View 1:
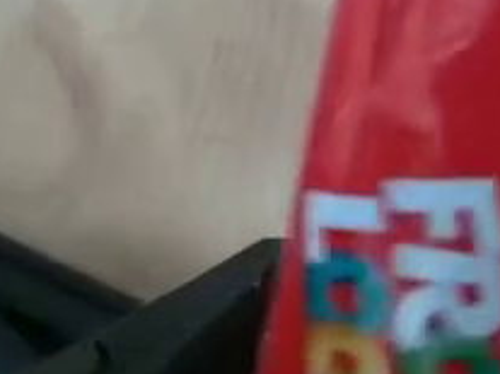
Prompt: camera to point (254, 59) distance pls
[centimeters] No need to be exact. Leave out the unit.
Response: 19

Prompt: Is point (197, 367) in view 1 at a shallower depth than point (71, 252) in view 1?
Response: Yes.

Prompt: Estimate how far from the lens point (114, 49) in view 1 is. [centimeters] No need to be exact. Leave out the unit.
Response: 21

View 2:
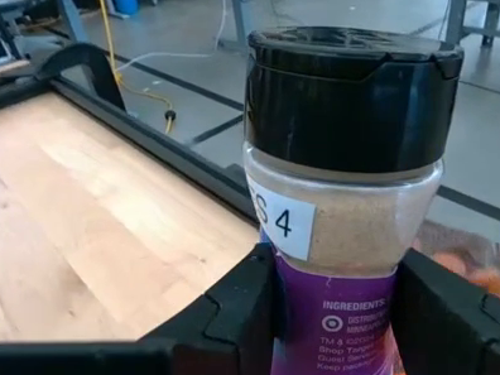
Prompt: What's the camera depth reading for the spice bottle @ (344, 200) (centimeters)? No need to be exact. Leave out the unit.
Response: 7

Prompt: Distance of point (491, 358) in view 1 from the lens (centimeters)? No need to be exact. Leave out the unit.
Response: 7

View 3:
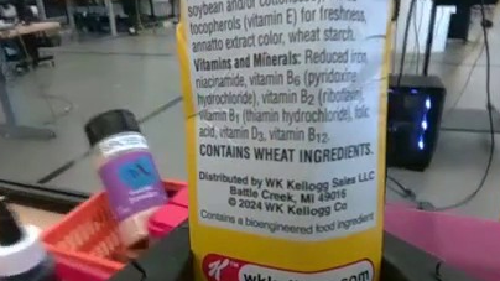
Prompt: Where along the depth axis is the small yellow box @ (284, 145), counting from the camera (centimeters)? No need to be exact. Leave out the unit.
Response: 7

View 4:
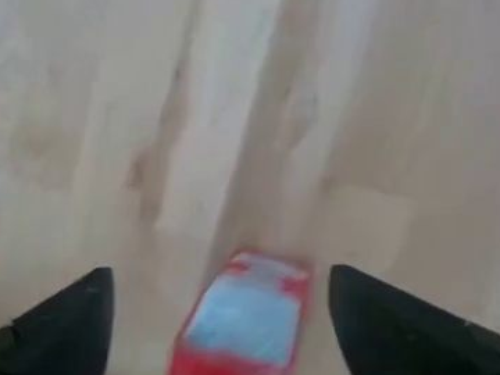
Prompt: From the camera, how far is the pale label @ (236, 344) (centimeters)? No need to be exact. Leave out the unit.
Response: 15

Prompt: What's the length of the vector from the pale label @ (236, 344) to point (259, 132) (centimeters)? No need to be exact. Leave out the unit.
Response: 13

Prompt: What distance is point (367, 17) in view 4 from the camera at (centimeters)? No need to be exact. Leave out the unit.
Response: 23

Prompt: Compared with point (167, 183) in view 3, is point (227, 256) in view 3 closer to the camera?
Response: Yes.

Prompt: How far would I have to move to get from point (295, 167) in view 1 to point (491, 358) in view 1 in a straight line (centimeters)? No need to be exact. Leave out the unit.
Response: 14

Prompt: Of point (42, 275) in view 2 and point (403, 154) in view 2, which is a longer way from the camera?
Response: point (42, 275) in view 2

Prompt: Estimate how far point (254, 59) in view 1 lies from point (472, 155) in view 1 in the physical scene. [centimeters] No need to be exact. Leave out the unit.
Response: 14

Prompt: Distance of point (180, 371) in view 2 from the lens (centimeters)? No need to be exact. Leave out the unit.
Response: 4

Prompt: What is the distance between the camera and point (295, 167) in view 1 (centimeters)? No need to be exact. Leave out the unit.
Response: 20

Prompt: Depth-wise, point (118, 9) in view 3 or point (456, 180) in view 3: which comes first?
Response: point (456, 180) in view 3

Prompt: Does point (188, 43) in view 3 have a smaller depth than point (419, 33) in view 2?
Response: Yes.

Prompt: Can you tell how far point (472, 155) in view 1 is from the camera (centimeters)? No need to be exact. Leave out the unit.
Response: 6

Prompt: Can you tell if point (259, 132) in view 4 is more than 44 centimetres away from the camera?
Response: No.

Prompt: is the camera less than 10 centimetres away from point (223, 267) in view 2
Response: No.

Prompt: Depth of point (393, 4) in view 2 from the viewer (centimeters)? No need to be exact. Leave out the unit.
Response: 356

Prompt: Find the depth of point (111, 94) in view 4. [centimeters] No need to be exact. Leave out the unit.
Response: 25

